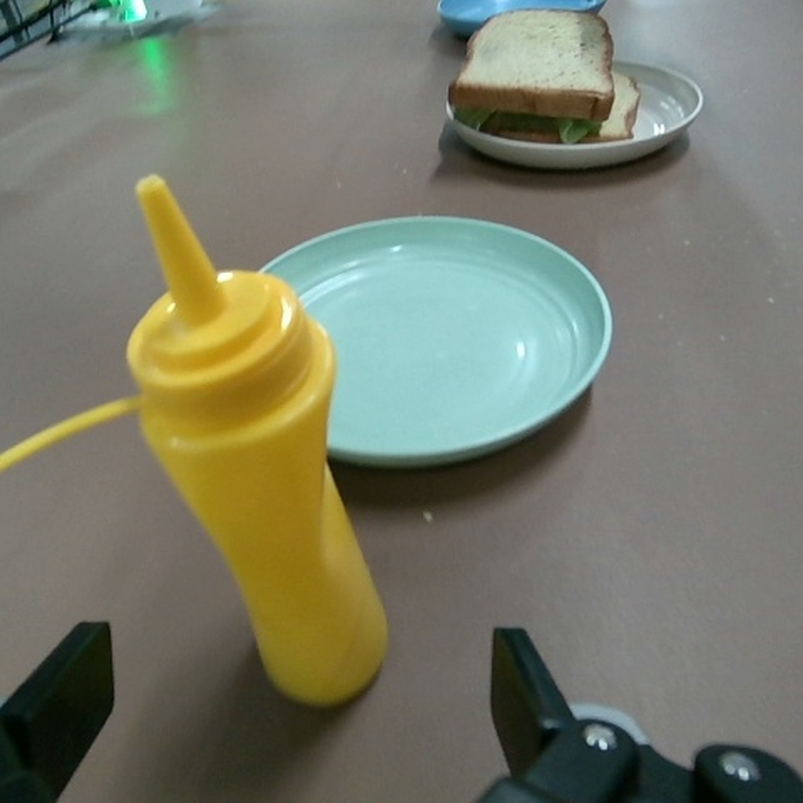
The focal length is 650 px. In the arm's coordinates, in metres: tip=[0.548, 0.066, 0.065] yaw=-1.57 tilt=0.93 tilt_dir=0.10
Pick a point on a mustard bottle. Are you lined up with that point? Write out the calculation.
Mustard bottle: pixel (233, 368)
Spot straight below the gripper: (345, 738)
Gap right in the image ≈ -0.002 m
Gap up in the image ≈ 0.018 m
Image right, in the arm's axes = (cos(yaw), sin(yaw)) = (cos(-1.57), sin(-1.57)) = (0.001, -1.000)
Image up, in the arm's axes = (-sin(yaw), cos(yaw)) = (1.000, 0.001)
Move = gap right · image right + gap up · image up = -0.002 · (0.001, -1.000) + 0.018 · (1.000, 0.001) = (0.018, 0.002) m
New position = tip + move = (0.548, 0.066) + (0.018, 0.002) = (0.566, 0.068) m
Distance to move = √(0.018² + 0.002²) = 0.018 m
Lined up (within 0.02 m)? 0.018 < 0.02, so yes
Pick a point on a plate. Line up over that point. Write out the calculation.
Plate: pixel (467, 327)
Spot straight below the gripper: (345, 738)
Gap right in the image ≈ 0.069 m
Gap up in the image ≈ 0.206 m
Image right, in the arm's axes = (cos(yaw), sin(yaw)) = (cos(-1.57), sin(-1.57)) = (0.001, -1.000)
Image up, in the arm's axes = (-sin(yaw), cos(yaw)) = (1.000, 0.001)
Move = gap right · image right + gap up · image up = 0.069 · (0.001, -1.000) + 0.206 · (1.000, 0.001) = (0.206, -0.069) m
New position = tip + move = (0.548, 0.066) + (0.206, -0.069) = (0.754, -0.003) m
Distance to move = √(0.206² + (-0.069)²) = 0.217 m
Lined up before moving (within 0.02 m)? 0.217 ≥ 0.02, so no
